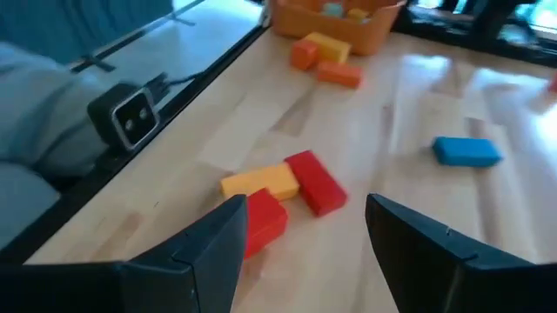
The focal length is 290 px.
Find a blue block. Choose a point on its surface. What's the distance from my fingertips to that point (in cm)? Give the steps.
Where the fingertips would meet: at (312, 205), depth ≈ 10.9 cm
Blue block: at (473, 152), depth ≈ 28.8 cm
Forward = object depth − fingertip depth = 28.8 − 10.9 = 17.9 cm
Right of the fingertips ≈ 18.2 cm
Down from the fingertips ≈ -2.3 cm
Total distance = √(forward² + right² + down²) = √(17.9² + 18.2² + (-2.3)²) = 25.6 cm
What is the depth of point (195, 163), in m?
0.266
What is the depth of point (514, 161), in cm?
30.8
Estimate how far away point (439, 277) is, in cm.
6.4
